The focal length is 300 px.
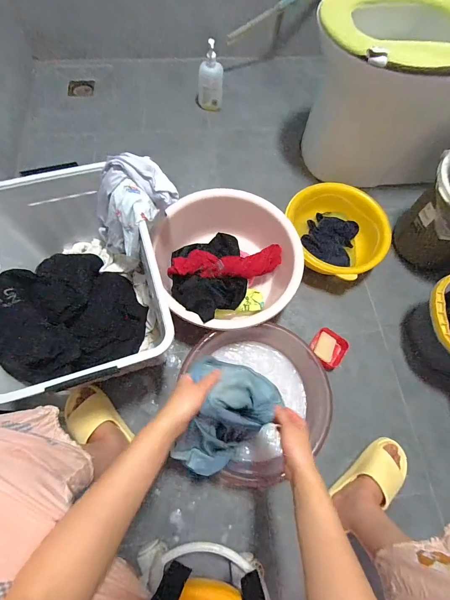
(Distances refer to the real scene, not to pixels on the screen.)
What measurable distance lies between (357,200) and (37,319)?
89.7 centimetres

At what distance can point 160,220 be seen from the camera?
759mm

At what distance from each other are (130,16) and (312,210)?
0.961 m

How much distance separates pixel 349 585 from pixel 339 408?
49.2cm

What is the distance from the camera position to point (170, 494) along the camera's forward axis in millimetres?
679

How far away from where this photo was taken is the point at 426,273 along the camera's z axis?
85.8cm

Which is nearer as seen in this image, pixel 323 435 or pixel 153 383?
pixel 323 435

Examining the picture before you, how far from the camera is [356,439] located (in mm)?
782

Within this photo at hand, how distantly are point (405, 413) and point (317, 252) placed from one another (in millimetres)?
506

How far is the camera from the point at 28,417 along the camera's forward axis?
1.499ft

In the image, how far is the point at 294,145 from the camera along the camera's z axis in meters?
1.034

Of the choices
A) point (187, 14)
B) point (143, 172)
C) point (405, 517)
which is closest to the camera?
point (143, 172)

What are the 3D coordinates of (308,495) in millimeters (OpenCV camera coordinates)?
(115, 270, 415)

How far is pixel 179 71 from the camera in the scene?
1164 mm

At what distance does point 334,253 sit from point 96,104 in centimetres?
104.9

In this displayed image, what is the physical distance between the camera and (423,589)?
1.328 ft

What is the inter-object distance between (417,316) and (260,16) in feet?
3.781

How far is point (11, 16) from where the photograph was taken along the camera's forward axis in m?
0.922

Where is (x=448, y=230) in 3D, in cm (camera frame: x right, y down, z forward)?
(56.5, -17.7, 76.1)

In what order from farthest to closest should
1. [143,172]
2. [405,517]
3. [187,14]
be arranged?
[187,14]
[405,517]
[143,172]

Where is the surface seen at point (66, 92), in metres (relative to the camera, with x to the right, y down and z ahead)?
(-0.588, -0.766, 1.113)

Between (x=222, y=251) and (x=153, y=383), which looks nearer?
(x=153, y=383)

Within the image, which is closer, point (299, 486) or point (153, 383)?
point (299, 486)
